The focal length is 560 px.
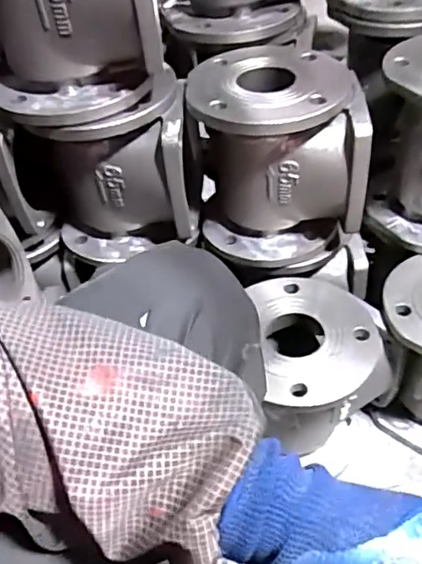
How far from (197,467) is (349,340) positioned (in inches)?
15.22

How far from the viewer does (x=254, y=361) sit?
1.160 ft

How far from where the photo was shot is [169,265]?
13.82 inches

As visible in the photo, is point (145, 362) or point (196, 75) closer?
point (145, 362)

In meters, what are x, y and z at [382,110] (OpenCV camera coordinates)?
(0.237, -0.235, 0.777)

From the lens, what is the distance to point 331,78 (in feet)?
1.933

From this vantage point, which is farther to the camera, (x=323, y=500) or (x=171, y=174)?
(x=171, y=174)

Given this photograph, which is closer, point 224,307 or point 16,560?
point 16,560

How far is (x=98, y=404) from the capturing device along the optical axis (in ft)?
0.839

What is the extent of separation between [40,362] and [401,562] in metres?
0.180

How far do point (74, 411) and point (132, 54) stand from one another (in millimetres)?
428

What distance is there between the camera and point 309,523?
0.237 meters

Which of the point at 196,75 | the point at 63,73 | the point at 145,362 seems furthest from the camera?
the point at 196,75

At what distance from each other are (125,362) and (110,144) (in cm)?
40.2

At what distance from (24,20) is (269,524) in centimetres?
49.3

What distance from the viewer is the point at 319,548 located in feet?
0.766

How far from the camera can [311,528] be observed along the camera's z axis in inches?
9.29

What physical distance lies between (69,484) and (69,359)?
0.057m

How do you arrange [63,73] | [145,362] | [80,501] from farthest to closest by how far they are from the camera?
[63,73] → [145,362] → [80,501]

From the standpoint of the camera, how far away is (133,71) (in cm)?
60.1

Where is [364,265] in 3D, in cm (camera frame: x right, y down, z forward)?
(19.7, -2.2, 71.7)

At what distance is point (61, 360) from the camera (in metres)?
0.266

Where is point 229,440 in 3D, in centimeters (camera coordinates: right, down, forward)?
(0.8, 6.9, 24.2)
